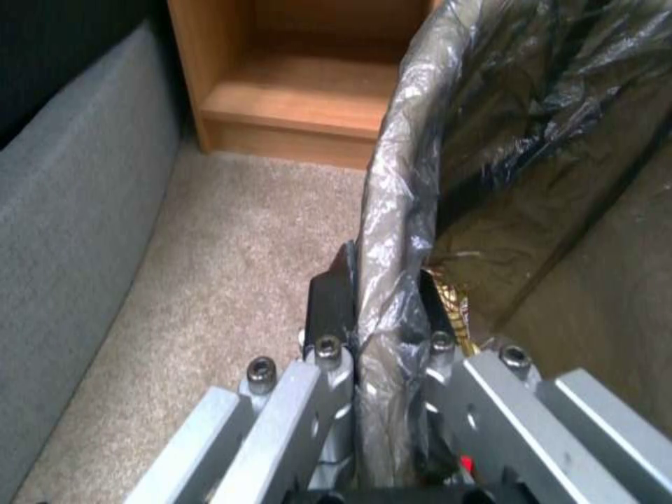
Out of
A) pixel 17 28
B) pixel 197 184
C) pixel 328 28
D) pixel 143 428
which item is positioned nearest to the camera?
pixel 17 28

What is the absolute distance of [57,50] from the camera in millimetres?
352

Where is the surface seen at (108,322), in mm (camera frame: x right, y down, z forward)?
(-288, 66, 435)

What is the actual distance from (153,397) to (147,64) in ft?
1.124

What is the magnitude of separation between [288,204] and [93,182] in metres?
0.268

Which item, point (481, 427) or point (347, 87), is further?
point (347, 87)

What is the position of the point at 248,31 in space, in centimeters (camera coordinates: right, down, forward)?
(-18.1, -34.8, 71.4)

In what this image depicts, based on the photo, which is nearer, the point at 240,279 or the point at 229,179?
the point at 240,279

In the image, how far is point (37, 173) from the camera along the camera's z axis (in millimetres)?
322

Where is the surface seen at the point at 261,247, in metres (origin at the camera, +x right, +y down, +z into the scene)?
(-0.111, -0.007, 0.518)

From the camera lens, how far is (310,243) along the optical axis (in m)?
0.524

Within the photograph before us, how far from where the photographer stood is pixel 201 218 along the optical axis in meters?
0.547

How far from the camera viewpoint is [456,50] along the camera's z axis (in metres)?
0.132

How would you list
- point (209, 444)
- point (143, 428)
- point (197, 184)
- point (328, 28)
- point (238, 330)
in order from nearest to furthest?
point (209, 444), point (143, 428), point (238, 330), point (197, 184), point (328, 28)

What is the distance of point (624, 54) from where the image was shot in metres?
0.160

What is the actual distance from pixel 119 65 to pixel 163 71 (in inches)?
4.72

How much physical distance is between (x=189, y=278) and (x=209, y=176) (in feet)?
0.569

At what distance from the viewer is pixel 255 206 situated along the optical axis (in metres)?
0.564

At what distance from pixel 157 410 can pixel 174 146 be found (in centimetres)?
35.3

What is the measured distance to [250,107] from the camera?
59.6 centimetres

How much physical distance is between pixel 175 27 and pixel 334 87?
0.883 feet

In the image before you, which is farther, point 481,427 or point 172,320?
point 172,320

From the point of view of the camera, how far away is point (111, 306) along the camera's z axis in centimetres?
43.7
